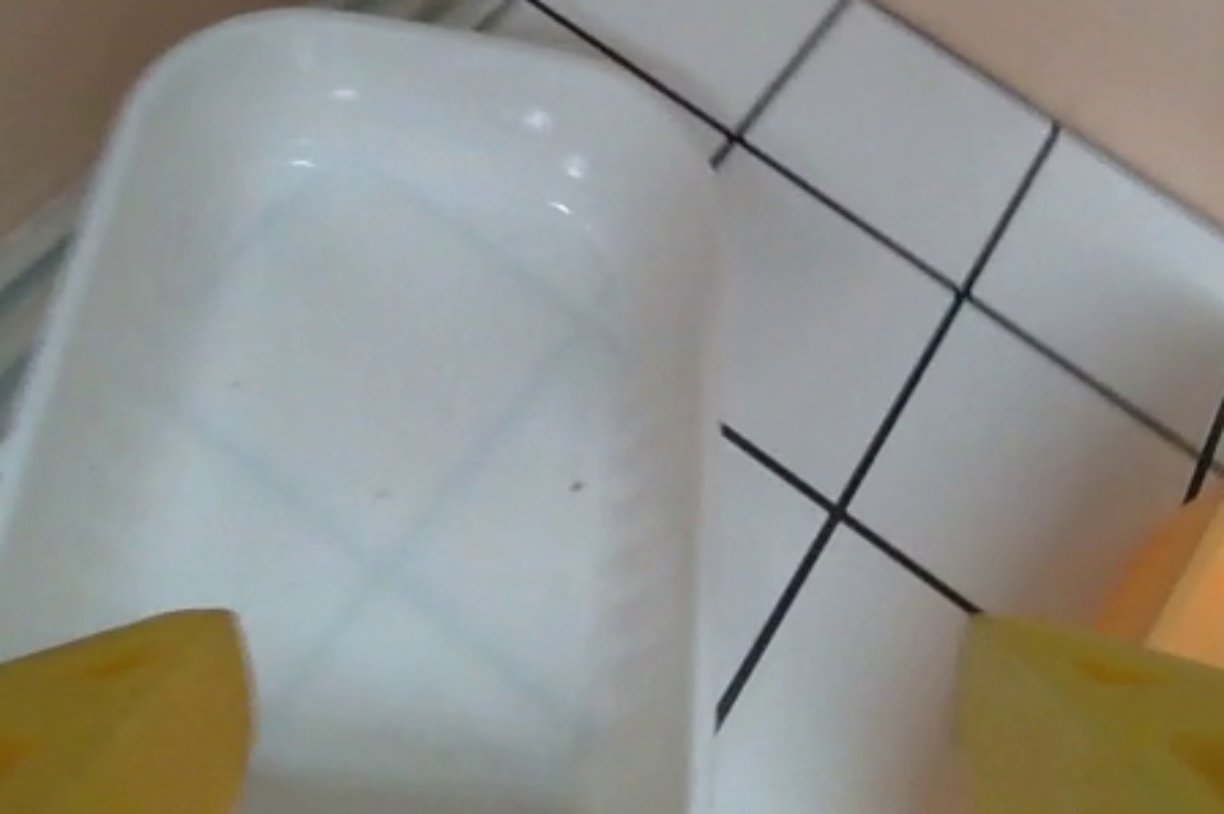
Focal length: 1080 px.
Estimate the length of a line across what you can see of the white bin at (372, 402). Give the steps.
Actual size ≈ 17.6 cm
Opposite edges: (6, 462), (703, 471)
Size in pixels = √((703 − 6)² + (471 − 462)²) = 697 px
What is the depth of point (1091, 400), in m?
0.376
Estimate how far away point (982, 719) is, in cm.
8.7
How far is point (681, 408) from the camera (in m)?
0.325
